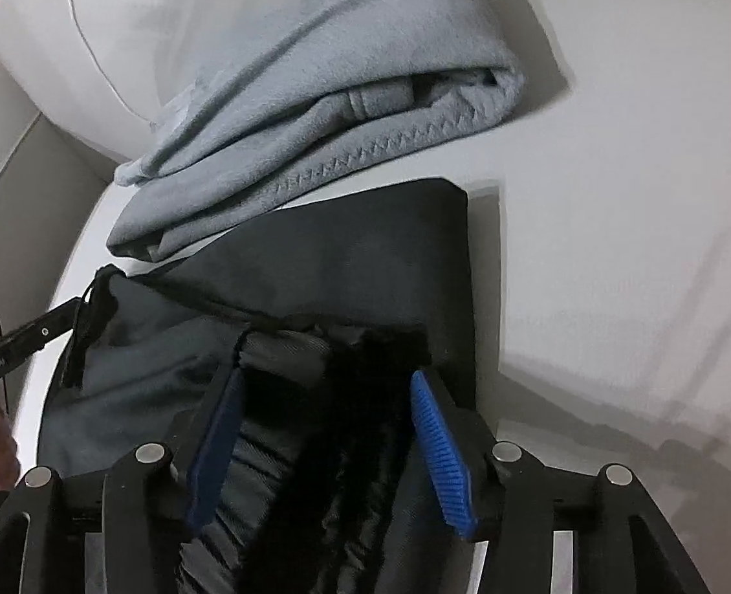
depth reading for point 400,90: 0.170 metres.
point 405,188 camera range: 0.152 metres.
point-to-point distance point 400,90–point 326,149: 0.050 metres.
